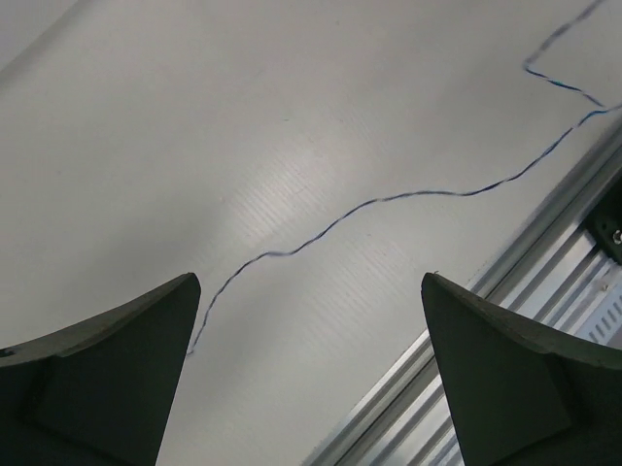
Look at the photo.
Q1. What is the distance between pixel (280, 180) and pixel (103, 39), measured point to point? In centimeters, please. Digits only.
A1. 16.9

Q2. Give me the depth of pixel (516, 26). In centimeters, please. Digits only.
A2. 35.6

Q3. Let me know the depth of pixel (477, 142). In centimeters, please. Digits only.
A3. 35.3

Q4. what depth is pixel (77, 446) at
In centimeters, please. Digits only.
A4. 7.6

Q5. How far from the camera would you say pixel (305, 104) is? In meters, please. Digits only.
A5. 0.317

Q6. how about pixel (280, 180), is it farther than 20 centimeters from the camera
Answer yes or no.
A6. yes

